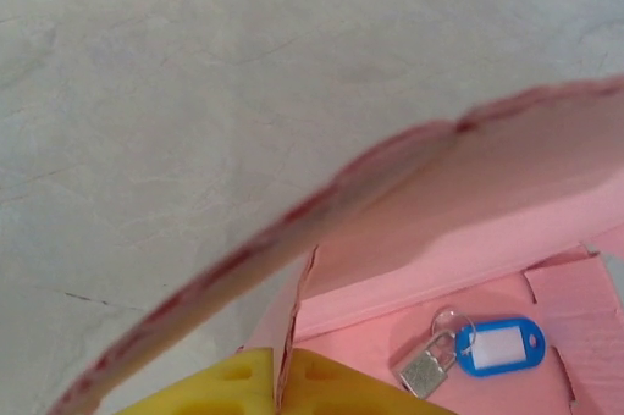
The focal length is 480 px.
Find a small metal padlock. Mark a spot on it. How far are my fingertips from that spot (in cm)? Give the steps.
Where the fingertips would meet: at (277, 378), depth ~ 9.3 cm
Small metal padlock: at (423, 369), depth ~ 20.5 cm
Ahead = object depth - fingertip depth = 20.5 - 9.3 = 11.2 cm
Right of the fingertips ~ 6.3 cm
Down from the fingertips ~ 3.9 cm
Straight-line distance = sqrt(ahead**2 + right**2 + down**2) = sqrt(11.2**2 + 6.3**2 + 3.9**2) = 13.4 cm
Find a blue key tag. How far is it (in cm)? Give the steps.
Pixel: (502, 347)
Opposite edges: (496, 321), (504, 373)
Size in pixels = sqrt((504 - 496)**2 + (373 - 321)**2) = 53 px
Actual size ~ 2.2 cm
Depth = focal length * actual size / size in pixels = 480 * 2.2 / 53 = 19.9 cm
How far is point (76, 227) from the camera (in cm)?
20.8
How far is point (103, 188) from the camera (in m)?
0.218
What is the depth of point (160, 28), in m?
0.260
